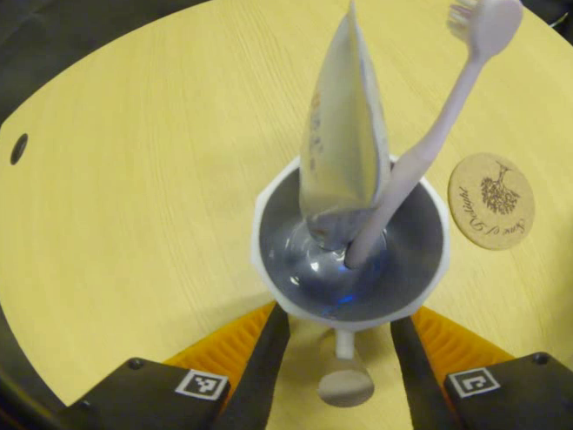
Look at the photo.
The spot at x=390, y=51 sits 24.3 cm from the camera.
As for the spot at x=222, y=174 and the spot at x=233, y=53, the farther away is the spot at x=233, y=53.
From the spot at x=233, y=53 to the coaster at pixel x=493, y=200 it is 32.5 cm.
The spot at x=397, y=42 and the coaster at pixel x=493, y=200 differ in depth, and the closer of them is the coaster at pixel x=493, y=200.
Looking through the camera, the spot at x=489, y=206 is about 19.1 cm away.
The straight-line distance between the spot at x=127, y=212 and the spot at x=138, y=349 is 14.4 cm.
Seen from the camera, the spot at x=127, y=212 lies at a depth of 22.9 cm.
